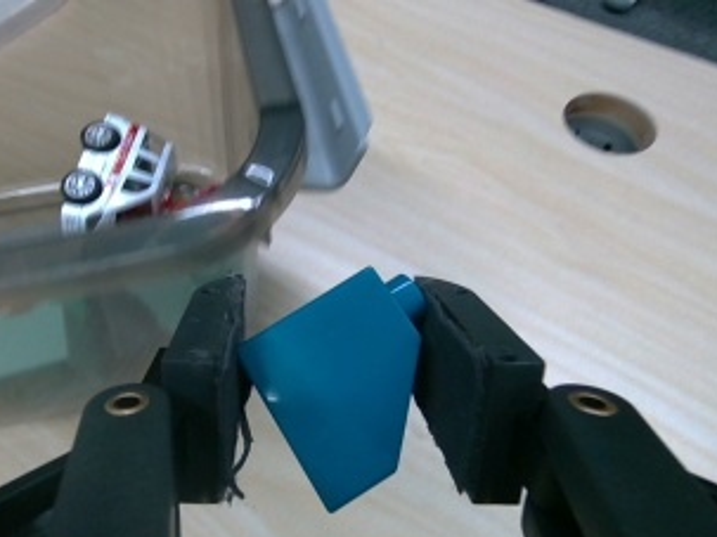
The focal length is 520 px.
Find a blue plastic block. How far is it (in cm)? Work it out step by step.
Location: (334, 391)
Edge pixels: (308, 304), (399, 459)
Size in the image = √((399 - 308)² + (459 - 304)²) = 180 px
Actual size ≈ 3.1 cm
Distance = focal length × actual size / size in the image = 520 × 3.1 / 180 = 9.0 cm
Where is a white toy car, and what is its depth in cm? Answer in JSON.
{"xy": [114, 162], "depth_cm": 22.3}
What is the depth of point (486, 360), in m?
0.07
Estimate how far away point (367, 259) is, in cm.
24.9
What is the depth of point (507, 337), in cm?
7.9
